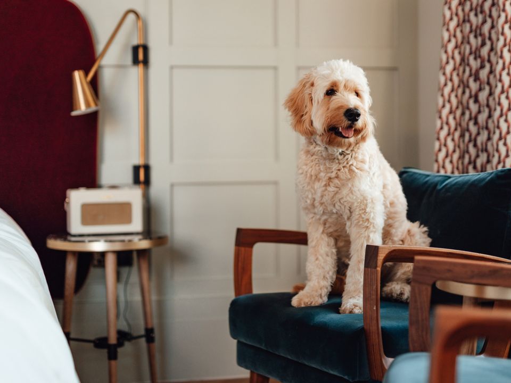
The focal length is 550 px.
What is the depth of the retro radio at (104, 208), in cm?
250.4
